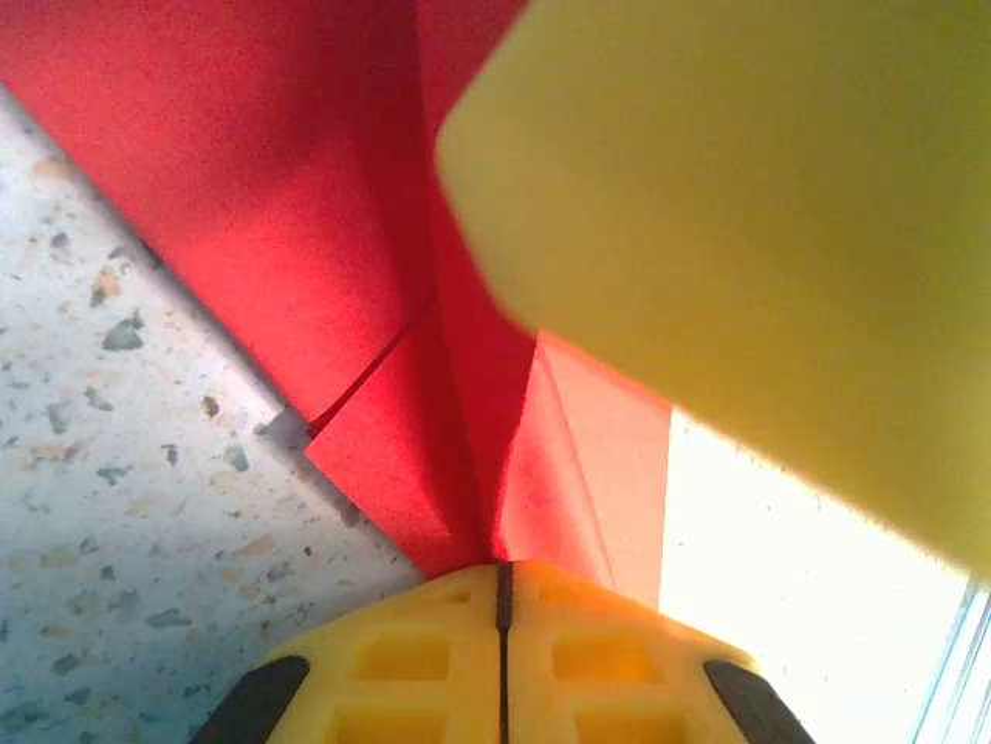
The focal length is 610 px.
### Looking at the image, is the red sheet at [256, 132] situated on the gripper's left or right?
Left, that's it.

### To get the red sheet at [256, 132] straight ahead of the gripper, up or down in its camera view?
In the picture, up.

